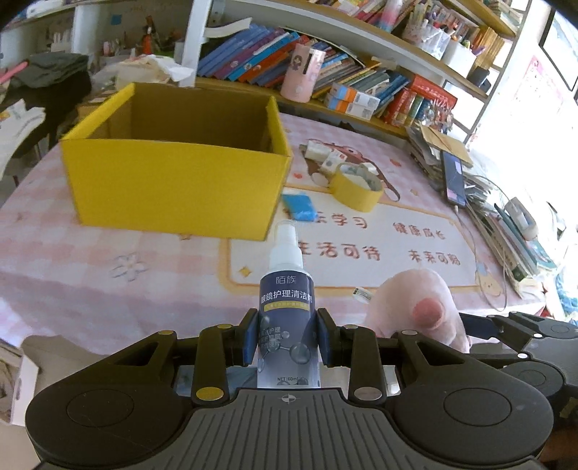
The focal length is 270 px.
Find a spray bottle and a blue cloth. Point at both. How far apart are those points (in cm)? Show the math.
Spray bottle: pixel (287, 289), depth ~ 14.2 cm
Blue cloth: pixel (298, 206), depth ~ 38.0 cm
Gap across the image ~ 8.3 cm
Depth gap = 38.0 - 14.2 = 23.8 cm
Total distance = sqrt(gap across the image**2 + depth gap**2) = sqrt(8.3**2 + 23.8**2) = 25.2 cm
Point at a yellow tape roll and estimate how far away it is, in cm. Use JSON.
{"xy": [356, 189], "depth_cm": 41.8}
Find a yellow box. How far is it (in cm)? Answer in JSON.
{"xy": [173, 188], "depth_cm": 24.9}
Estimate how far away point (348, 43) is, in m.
0.71
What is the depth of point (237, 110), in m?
0.39
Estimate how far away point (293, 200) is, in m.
0.39
